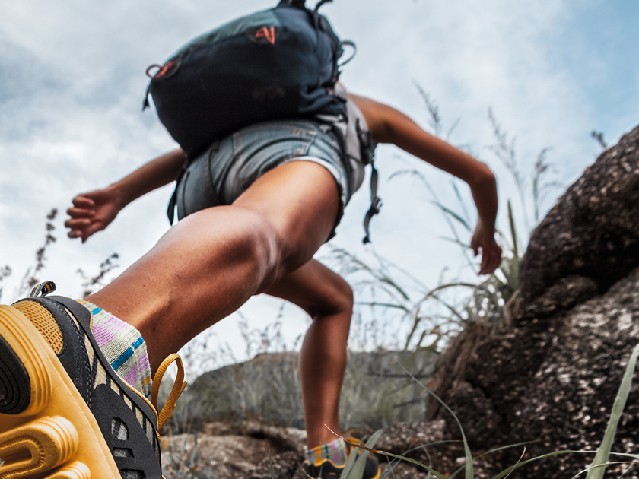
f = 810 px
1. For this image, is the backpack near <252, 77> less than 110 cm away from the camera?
No
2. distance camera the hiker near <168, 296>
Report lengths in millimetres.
1177 mm
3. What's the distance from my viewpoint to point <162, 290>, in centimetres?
117.4 cm
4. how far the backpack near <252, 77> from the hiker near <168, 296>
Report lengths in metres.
0.735 m
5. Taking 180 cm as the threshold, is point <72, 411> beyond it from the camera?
No
